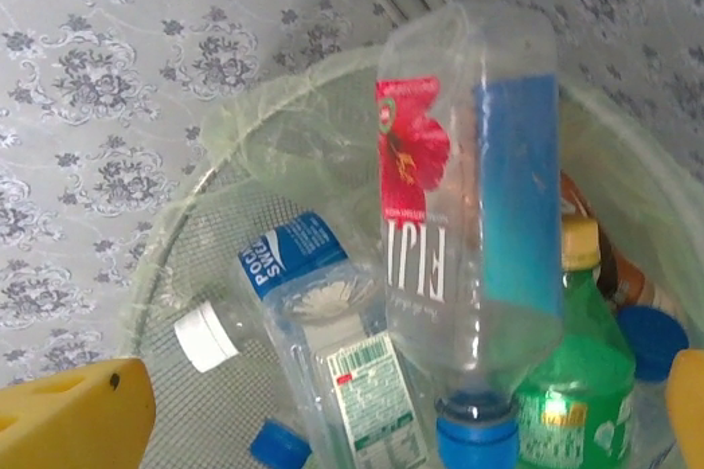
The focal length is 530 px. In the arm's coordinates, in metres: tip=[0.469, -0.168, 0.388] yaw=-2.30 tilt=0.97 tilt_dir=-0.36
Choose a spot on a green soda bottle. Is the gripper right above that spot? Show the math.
Green soda bottle: pixel (574, 397)
Spot straight below the gripper: (568, 401)
Gap right in the picture ≈ 0.001 m
Gap up in the picture ≈ 0.001 m
Picture right, in the arm's axes = (cos(yaw), sin(yaw)) = (cos(-2.30), sin(-2.30)) = (-0.666, -0.746)
Picture up, in the arm's axes = (-sin(yaw), cos(yaw)) = (0.746, -0.666)
Move = gap right × picture right + gap up × picture up = 0.001 × (-0.666, -0.746) + 0.001 × (0.746, -0.666) = (0.000, -0.001) m
Goal = tip + move = (0.469, -0.168) + (0.000, -0.001) = (0.469, -0.169) m
Distance to move = √(0.000² + (-0.001)²) = 0.001 m
Lined up (within 0.02 m)? 0.001 < 0.02, so yes
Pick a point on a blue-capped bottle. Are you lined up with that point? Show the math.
Blue-capped bottle: pixel (466, 86)
Spot straight below the gripper: (568, 401)
Gap right in the picture ≈ 0.002 m
Gap up in the picture ≈ 0.083 m
Picture right, in the arm's axes = (cos(yaw), sin(yaw)) = (cos(-2.30), sin(-2.30)) = (-0.666, -0.746)
Picture up, in the arm's axes = (-sin(yaw), cos(yaw)) = (0.746, -0.666)
Move = gap right × picture right + gap up × picture up = 0.002 × (-0.666, -0.746) + 0.083 × (0.746, -0.666) = (0.061, -0.057) m
Goal = tip + move = (0.469, -0.168) + (0.061, -0.057) = (0.530, -0.225) m
Distance to move = √(0.061² + (-0.057)²) = 0.083 m
Lined up (within 0.02 m)? 0.083 ≥ 0.02, so no
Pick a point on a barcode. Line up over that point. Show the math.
Barcode: pixel (374, 350)
Spot straight below the gripper: (568, 401)
Gap right in the picture ≈ -0.065 m
Gap up in the picture ≈ 0.021 m
Picture right, in the arm's axes = (cos(yaw), sin(yaw)) = (cos(-2.30), sin(-2.30)) = (-0.666, -0.746)
Picture up, in the arm's axes = (-sin(yaw), cos(yaw)) = (0.746, -0.666)
Move = gap right × picture right + gap up × picture up = -0.065 × (-0.666, -0.746) + 0.021 × (0.746, -0.666) = (0.059, 0.035) m
Goal = tip + move = (0.469, -0.168) + (0.059, 0.035) = (0.528, -0.133) m
Distance to move = √(0.059² + 0.035²) = 0.069 m
Lined up before moving (within 0.02 m)? 0.069 ≥ 0.02, so no
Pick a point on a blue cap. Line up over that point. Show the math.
Blue cap: pixel (278, 449)
Spot straight below the gripper: (568, 401)
Gap right in the picture ≈ -0.159 m
Gap up in the picture ≈ -0.017 m
Picture right, in the arm's axes = (cos(yaw), sin(yaw)) = (cos(-2.30), sin(-2.30)) = (-0.666, -0.746)
Picture up, in the arm's axes = (-sin(yaw), cos(yaw)) = (0.746, -0.666)
Move = gap right × picture right + gap up × picture up = -0.159 × (-0.666, -0.746) + (-0.017) × (0.746, -0.666) = (0.093, 0.130) m
Goal = tip + move = (0.469, -0.168) + (0.093, 0.130) = (0.562, -0.038) m
Distance to move = √(0.093² + 0.130²) = 0.160 m
Lined up before moving (within 0.02 m)? 0.160 ≥ 0.02, so no
